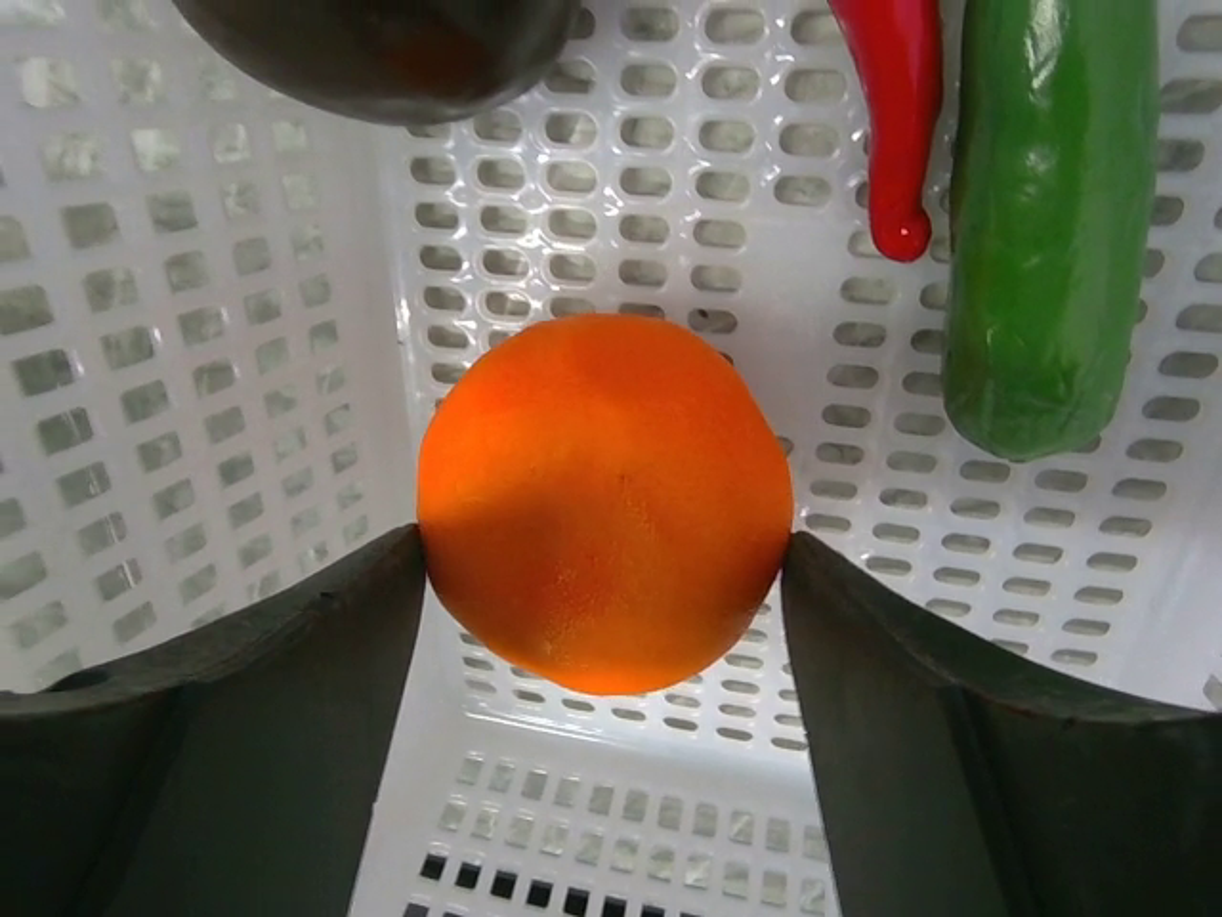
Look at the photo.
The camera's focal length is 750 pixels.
Tell me if the round orange toy fruit at (x=604, y=491) is wider than 0.1 m. (Y/N)
N

Which one is deeper in the image, the green pepper at (x=1058, y=104) or the white basket at (x=231, y=258)?
white basket

